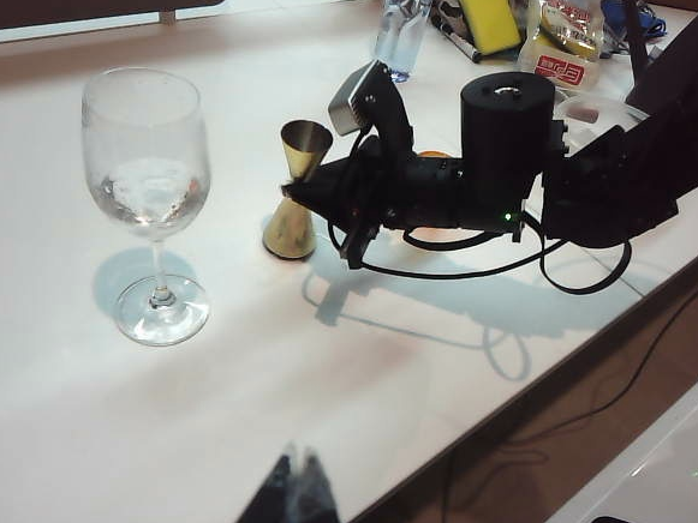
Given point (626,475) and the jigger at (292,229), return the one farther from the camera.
the jigger at (292,229)
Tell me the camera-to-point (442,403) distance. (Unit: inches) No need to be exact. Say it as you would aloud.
eighteen inches
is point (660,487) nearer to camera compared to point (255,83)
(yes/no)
yes
